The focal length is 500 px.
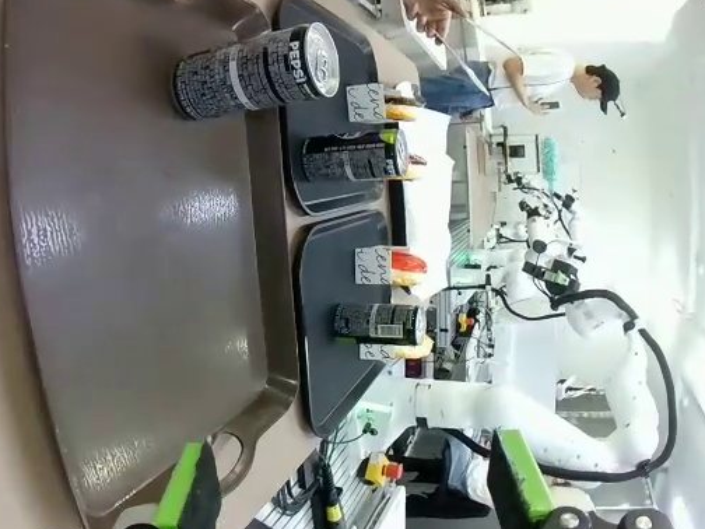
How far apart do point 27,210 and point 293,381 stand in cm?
32.2

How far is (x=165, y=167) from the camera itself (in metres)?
0.343

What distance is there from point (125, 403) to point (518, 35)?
4227 millimetres

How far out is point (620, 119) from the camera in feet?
11.787

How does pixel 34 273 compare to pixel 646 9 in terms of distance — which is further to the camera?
pixel 646 9

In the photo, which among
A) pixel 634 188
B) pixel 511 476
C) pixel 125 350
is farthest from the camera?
pixel 634 188

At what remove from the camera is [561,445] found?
940 mm

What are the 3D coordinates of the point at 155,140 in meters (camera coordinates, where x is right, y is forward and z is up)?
(-0.137, 0.332, 0.089)

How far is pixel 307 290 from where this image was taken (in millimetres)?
573

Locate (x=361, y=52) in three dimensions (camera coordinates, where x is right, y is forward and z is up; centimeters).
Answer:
(1.6, 72.7, 32.4)

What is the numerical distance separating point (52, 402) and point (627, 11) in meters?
4.182

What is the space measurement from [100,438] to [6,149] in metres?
0.185

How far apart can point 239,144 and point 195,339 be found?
176 millimetres

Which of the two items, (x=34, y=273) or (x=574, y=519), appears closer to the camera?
(x=574, y=519)

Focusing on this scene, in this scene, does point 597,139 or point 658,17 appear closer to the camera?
point 658,17

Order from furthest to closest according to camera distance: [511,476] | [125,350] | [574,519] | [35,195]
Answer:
[125,350], [35,195], [511,476], [574,519]

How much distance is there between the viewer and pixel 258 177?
456 mm

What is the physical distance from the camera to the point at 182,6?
34.7 centimetres

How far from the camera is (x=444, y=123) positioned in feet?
3.454

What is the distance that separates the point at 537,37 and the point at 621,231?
5.653 feet

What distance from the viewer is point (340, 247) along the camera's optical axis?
66.7 cm

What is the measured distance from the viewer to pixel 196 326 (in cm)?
38.1

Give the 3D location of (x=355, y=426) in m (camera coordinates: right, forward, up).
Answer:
(0.010, 1.141, -0.378)
